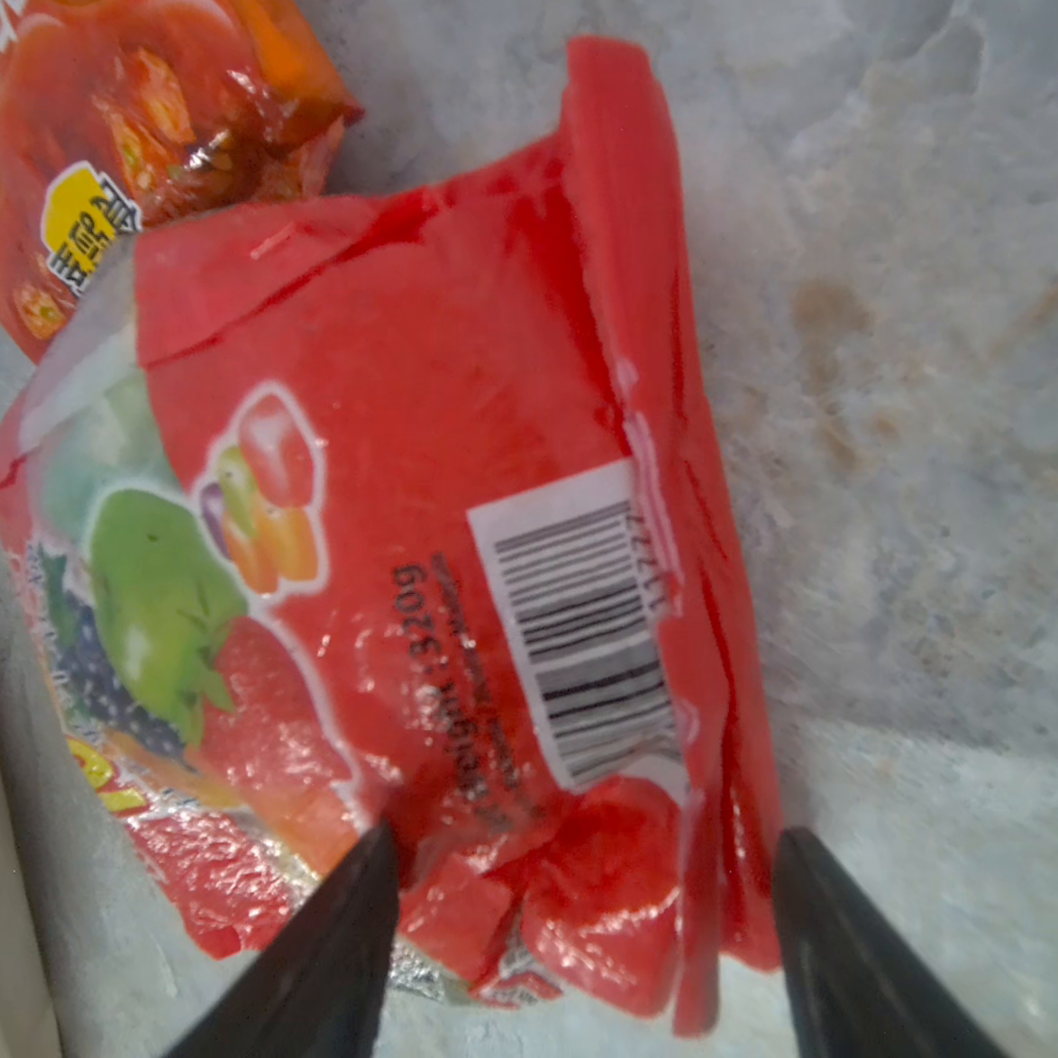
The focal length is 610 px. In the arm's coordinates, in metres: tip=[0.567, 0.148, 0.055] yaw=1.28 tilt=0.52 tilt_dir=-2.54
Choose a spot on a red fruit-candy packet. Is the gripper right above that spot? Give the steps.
Red fruit-candy packet: at (424, 538)
Going straight down, the gripper lands at: (599, 863)
Gap right in the picture ≈ -0.016 m
Gap up in the picture ≈ 0.050 m
Picture right, in the arm's axes = (cos(yaw), sin(yaw)) = (cos(1.28), sin(1.28)) = (0.287, 0.958)
Picture up, in the arm's axes = (-sin(yaw), cos(yaw)) = (-0.958, 0.287)
Move = gap right × picture right + gap up × picture up = -0.016 × (0.287, 0.958) + 0.050 × (-0.958, 0.287) = (-0.052, -0.001) m
Goal = tip + move = (0.567, 0.148) + (-0.052, -0.001) = (0.515, 0.147) m
Distance to move = √((-0.052)² + (-0.001)²) = 0.052 m
Lined up (within 0.02 m)? 0.052 ≥ 0.02, so no
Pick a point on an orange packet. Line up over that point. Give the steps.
Orange packet: at (48, 99)
Going straight down, the gripper lands at: (599, 863)
Gap right in the picture ≈ -0.116 m
Gap up in the picture ≈ 0.121 m
Picture right, in the arm's axes = (cos(yaw), sin(yaw)) = (cos(1.28), sin(1.28)) = (0.287, 0.958)
Picture up, in the arm's axes = (-sin(yaw), cos(yaw)) = (-0.958, 0.287)
Move = gap right × picture right + gap up × picture up = -0.116 × (0.287, 0.958) + 0.121 × (-0.958, 0.287) = (-0.149, -0.076) m
Goal = tip + move = (0.567, 0.148) + (-0.149, -0.076) = (0.418, 0.072) m
Distance to move = √((-0.149)² + (-0.076)²) = 0.167 m
Lined up to begin with (within 0.02 m)? 0.167 ≥ 0.02, so no
